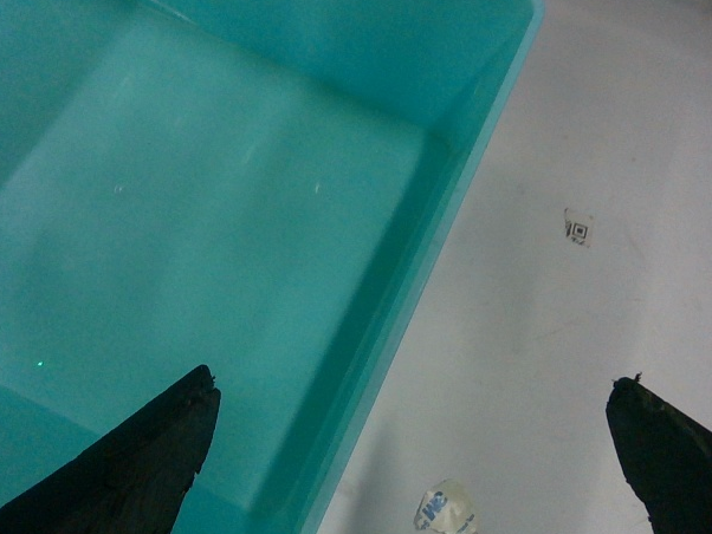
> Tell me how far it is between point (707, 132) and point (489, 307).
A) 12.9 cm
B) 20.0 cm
B)
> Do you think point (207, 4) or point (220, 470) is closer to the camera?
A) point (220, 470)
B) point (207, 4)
A)
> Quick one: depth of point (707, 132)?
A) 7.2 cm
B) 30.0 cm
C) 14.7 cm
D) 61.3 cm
B)
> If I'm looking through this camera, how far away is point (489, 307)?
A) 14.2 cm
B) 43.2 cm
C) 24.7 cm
C)
